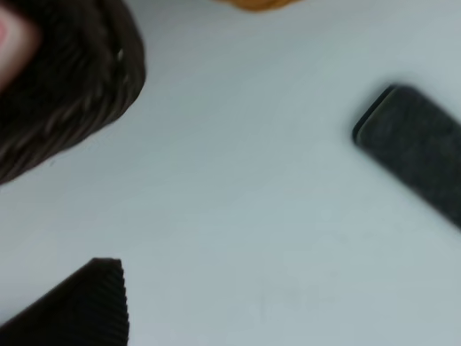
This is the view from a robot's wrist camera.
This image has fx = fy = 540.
Query: If the end effector should aim straight at the pink plastic bottle, what in-plane move is needed? Round it. Write numbers in words.
Result: thirteen centimetres to the left and two centimetres up
Query: To center the dark basket at 89,19 on the gripper's axis, what sideways and vertical motion is required? Round it. Write numbers in words.
Result: eight centimetres to the left and four centimetres up
